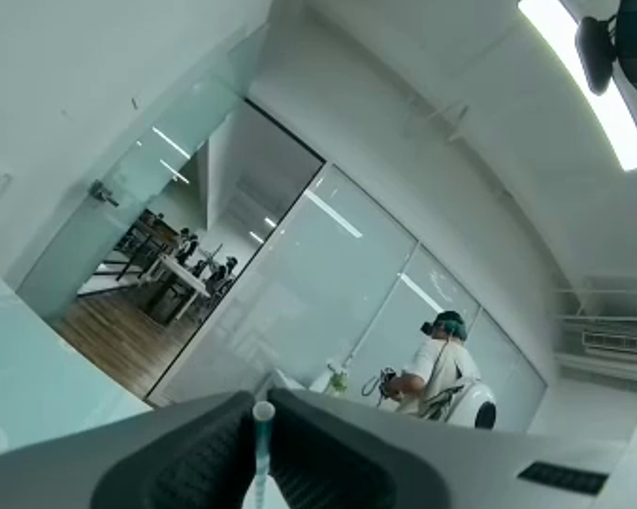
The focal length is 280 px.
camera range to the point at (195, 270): 3.5 metres
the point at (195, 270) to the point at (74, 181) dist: 2.7 metres
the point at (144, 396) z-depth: 1.7 metres
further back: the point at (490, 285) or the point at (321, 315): the point at (490, 285)
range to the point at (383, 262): 2.4 metres
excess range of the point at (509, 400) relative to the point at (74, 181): 2.2 metres
